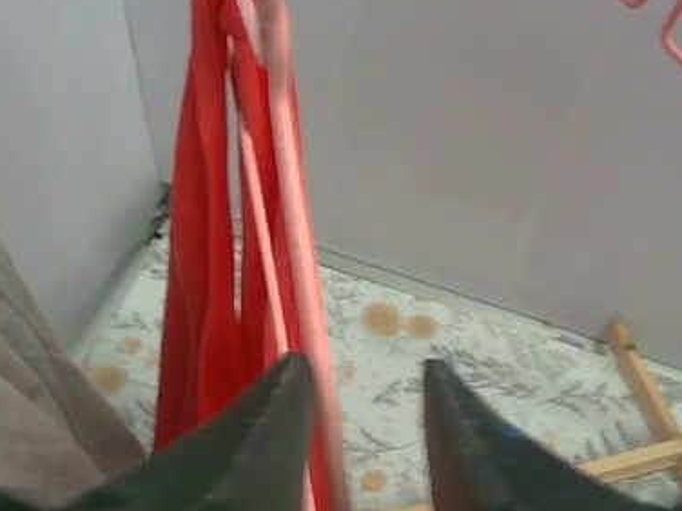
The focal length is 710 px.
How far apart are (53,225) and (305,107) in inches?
9.42

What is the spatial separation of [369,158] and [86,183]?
25.4cm

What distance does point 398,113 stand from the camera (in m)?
0.601

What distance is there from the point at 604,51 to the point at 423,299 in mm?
306

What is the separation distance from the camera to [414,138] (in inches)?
24.23

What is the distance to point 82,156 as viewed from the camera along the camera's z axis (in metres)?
0.627

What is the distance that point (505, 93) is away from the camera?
0.552 metres

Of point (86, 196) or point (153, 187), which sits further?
point (153, 187)

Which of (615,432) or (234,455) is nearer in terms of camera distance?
(234,455)

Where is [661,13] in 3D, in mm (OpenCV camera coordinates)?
(213, -161, 467)

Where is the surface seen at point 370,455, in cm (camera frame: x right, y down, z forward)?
(2.6, 17.3, 60.9)

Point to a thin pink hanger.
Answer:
(282, 118)

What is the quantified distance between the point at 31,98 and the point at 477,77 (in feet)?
1.099

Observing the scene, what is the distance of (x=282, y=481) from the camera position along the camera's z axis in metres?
0.099

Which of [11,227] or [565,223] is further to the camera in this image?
[565,223]

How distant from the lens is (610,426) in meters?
0.643

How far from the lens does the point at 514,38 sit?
1.695 ft

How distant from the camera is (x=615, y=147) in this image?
0.553 meters
